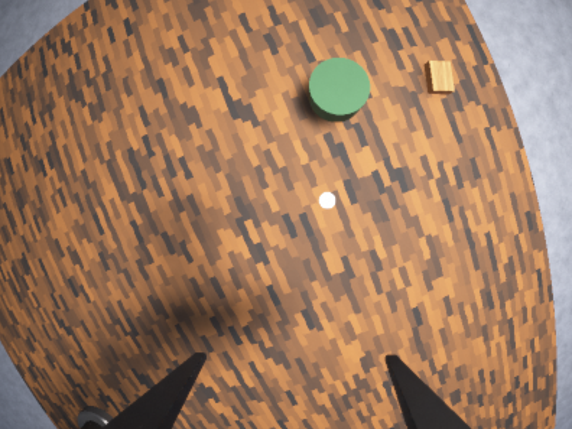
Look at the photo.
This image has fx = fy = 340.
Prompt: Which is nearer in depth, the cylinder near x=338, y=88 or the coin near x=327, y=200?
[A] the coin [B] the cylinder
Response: [B] the cylinder

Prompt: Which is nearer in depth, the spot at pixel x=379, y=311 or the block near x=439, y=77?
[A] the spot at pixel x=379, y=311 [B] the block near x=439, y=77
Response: [B] the block near x=439, y=77

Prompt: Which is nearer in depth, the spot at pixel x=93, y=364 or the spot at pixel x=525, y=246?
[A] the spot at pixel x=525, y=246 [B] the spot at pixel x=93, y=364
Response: [A] the spot at pixel x=525, y=246

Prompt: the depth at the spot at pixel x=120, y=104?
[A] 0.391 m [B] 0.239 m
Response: [A] 0.391 m

